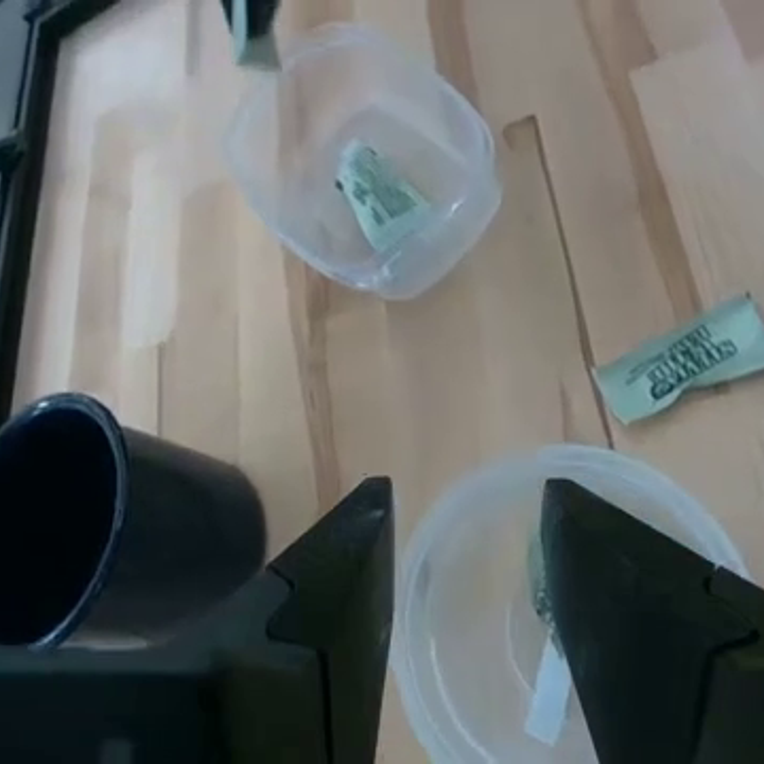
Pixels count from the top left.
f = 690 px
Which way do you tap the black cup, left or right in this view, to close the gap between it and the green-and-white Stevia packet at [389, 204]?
Right.

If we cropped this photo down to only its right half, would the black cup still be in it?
No.

